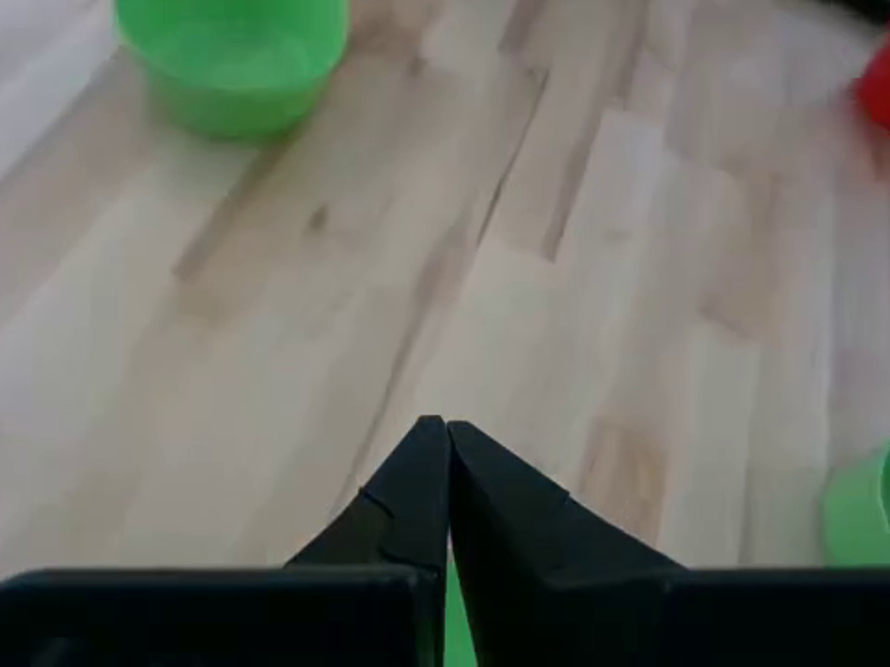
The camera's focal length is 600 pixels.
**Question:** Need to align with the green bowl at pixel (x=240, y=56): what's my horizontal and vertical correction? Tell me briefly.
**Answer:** Slide 97 millimeters to the left and 91 millimeters up.

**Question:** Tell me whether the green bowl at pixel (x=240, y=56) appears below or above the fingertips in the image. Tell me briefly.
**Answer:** The green bowl at pixel (x=240, y=56) appears above the fingertips in the image.

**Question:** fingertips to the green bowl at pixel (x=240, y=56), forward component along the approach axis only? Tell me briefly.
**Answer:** Around 276 millimeters to go.

